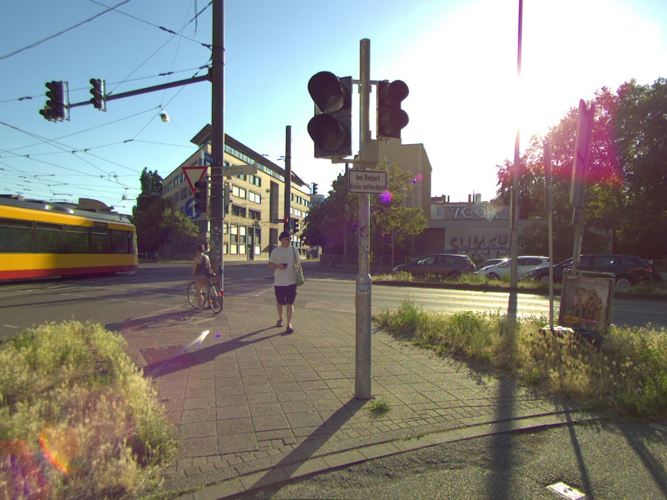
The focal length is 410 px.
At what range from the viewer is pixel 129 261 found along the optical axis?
23.8 m

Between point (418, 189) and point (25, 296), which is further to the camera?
point (418, 189)

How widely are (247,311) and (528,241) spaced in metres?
29.8

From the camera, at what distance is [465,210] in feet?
146

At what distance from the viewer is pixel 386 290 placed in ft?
47.1

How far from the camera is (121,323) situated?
25.2ft

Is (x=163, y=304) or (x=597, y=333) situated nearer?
(x=597, y=333)

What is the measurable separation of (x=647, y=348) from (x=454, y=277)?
489 inches

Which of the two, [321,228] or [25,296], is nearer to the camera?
[25,296]

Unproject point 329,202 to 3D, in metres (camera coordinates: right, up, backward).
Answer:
(-0.38, 4.67, -42.08)

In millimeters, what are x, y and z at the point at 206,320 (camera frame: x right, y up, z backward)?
(-2560, -1361, -8164)

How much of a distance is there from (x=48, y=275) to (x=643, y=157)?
152ft

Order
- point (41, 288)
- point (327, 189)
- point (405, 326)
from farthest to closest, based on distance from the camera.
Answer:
point (327, 189) > point (41, 288) > point (405, 326)

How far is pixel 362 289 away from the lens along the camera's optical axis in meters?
14.7

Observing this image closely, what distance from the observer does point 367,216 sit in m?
44.4

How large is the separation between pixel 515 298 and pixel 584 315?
233 inches

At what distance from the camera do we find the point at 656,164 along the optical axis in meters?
37.9

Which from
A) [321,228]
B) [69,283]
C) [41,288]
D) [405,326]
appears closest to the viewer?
[405,326]

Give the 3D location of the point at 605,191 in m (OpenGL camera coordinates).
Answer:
(30.48, 6.34, -47.68)

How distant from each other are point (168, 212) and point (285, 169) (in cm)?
4250

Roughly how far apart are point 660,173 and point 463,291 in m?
34.1

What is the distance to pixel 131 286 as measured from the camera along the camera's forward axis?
14.3m

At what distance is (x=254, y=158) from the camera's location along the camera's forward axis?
1048 centimetres
